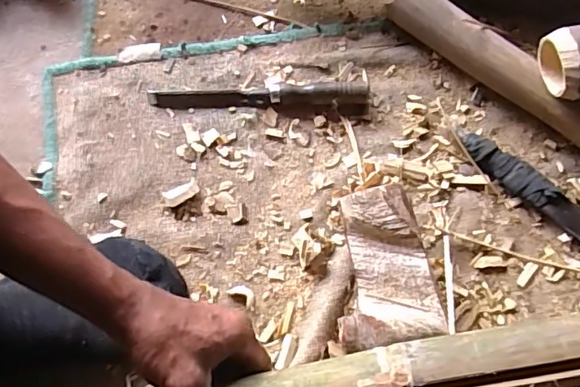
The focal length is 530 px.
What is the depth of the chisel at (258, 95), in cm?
59.4
